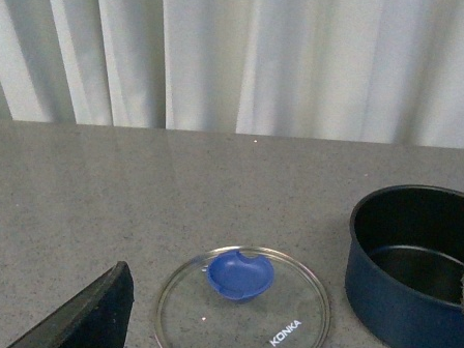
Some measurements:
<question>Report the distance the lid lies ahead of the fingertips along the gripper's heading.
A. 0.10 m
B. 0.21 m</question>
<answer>B.</answer>
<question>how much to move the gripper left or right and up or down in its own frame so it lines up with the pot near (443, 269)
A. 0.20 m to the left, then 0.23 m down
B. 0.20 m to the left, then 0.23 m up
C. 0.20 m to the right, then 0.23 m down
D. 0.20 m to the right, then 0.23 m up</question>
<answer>C.</answer>
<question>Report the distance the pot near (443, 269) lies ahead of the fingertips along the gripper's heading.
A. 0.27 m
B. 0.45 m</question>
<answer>A.</answer>
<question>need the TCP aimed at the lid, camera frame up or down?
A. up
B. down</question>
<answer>B.</answer>
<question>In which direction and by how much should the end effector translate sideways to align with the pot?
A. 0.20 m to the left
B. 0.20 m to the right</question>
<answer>B.</answer>
